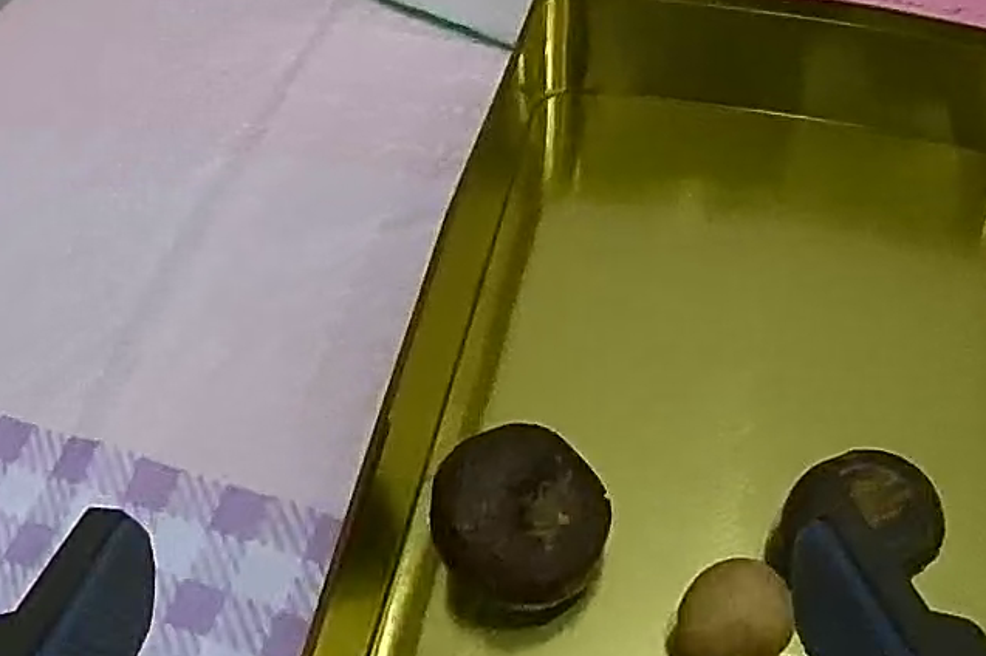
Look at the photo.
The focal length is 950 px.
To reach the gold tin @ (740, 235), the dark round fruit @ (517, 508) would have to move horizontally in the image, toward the right.
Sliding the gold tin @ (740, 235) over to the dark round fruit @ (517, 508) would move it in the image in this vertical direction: down.
